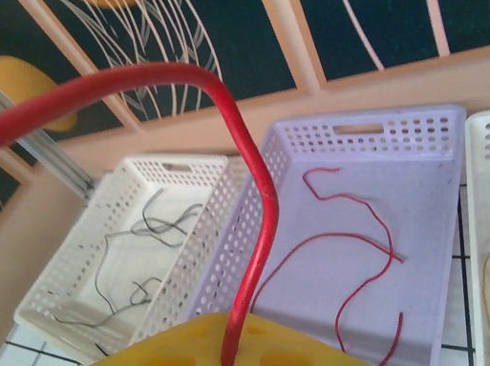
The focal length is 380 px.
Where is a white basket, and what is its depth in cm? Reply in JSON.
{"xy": [201, 179], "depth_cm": 65.0}
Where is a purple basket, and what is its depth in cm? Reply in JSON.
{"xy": [397, 158], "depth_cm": 52.1}
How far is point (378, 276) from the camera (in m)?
0.436
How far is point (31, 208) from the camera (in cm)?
81.9
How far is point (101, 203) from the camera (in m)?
0.685
